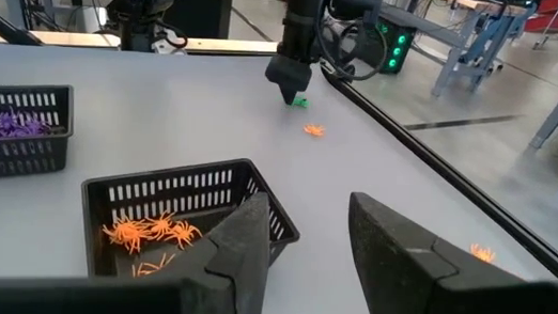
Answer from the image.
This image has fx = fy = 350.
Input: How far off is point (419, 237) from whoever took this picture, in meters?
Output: 0.074
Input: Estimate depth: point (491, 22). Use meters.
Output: 3.017
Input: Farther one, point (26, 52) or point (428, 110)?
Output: point (428, 110)
